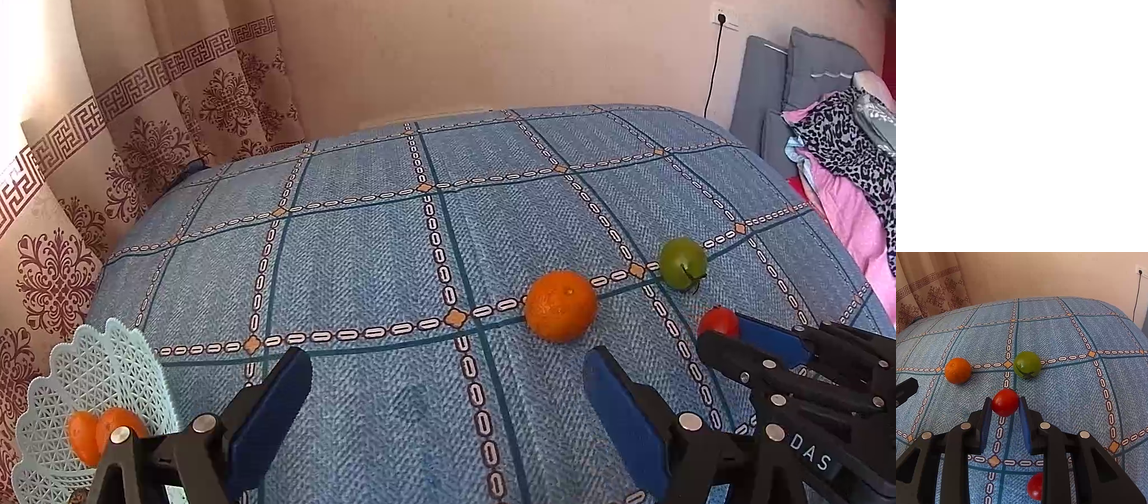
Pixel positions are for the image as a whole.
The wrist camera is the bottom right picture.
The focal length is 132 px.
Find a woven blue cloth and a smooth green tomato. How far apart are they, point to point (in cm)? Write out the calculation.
Woven blue cloth: at (1070, 389), depth ≈ 14.0 cm
Smooth green tomato: at (1027, 364), depth ≈ 15.1 cm
Gap in the image plane ≈ 5.9 cm
Depth gap = 15.1 − 14.0 = 1.1 cm
Straight-line distance = √(gap in the image plane² + depth gap²) = √(5.9² + 1.1²) = 6.0 cm
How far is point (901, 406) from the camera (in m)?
0.169
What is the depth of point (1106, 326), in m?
0.191
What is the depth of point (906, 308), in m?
0.451
